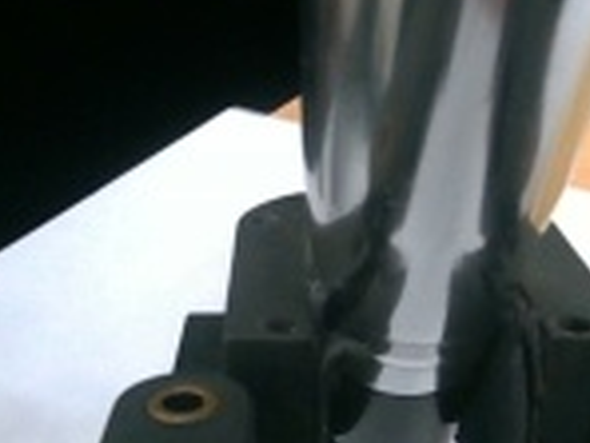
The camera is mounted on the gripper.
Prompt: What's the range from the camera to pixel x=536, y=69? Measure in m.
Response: ~0.060 meters.

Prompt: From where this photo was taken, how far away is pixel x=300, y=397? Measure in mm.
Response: ~78 millimeters.

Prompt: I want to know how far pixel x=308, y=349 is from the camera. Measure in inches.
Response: ~3.1 inches.

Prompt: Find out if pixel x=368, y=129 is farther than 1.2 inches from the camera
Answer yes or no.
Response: Yes.

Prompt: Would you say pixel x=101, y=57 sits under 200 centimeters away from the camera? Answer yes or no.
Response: Yes.

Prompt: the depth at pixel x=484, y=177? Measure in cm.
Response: ~6.7 centimeters.

